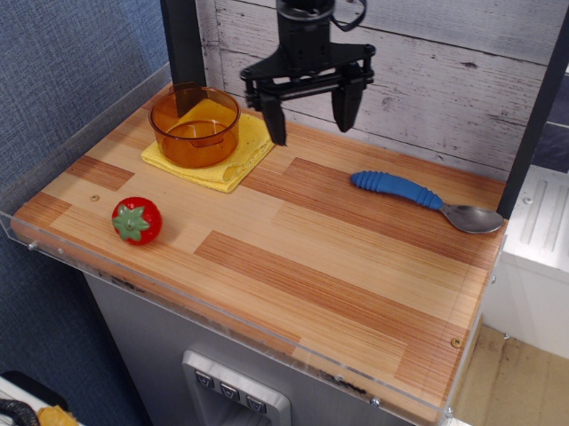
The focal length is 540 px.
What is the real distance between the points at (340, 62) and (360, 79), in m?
0.02
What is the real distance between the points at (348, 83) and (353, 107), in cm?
2.3
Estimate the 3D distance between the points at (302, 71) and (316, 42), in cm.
2.4
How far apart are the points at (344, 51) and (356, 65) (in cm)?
1.4
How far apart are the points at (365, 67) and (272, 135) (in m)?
0.09
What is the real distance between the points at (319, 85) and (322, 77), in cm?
0.8
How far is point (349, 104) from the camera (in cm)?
42.1
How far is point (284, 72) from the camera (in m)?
0.39
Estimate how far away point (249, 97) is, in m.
0.41
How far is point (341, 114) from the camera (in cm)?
43.5
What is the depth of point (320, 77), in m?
0.42
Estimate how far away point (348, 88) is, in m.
0.41
